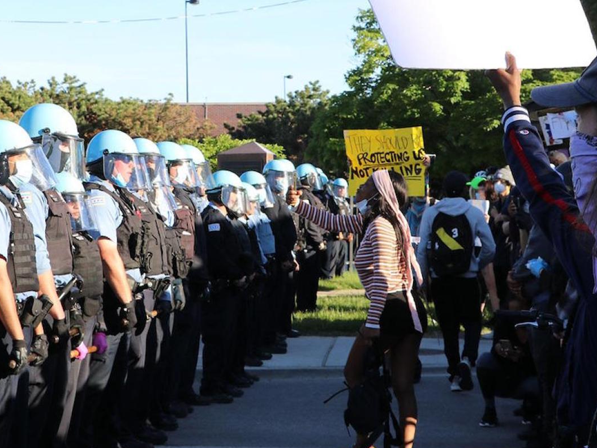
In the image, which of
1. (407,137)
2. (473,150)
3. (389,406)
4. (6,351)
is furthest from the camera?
(473,150)

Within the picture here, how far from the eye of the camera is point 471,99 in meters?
39.6

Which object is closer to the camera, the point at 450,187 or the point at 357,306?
the point at 450,187

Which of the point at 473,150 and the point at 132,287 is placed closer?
the point at 132,287

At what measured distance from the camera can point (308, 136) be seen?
187ft

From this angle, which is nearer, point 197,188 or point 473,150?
point 197,188

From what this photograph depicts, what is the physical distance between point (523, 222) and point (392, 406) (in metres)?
2.43

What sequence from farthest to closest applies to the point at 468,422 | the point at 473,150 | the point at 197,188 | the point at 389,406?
1. the point at 473,150
2. the point at 197,188
3. the point at 468,422
4. the point at 389,406

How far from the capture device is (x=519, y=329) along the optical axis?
295 inches

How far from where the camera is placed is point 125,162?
29.3 ft

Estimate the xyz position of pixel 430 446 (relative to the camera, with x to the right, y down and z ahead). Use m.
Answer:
(1.02, 1.73, 8.67)

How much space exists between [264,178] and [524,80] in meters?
21.6

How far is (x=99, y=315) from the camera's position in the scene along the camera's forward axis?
23.8ft

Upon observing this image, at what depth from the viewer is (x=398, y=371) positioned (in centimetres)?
742

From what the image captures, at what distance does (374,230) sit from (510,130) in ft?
14.3

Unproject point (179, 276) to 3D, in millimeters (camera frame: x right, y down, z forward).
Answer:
(-983, 436, 9111)

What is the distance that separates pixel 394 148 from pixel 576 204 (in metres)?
12.6

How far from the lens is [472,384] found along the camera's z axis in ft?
36.8

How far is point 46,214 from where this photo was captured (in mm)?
6650

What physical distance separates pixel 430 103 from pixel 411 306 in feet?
107

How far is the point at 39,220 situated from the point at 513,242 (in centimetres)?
561

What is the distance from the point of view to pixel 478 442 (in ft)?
29.0

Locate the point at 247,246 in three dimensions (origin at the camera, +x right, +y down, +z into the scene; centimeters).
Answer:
(-53, 24, 1154)
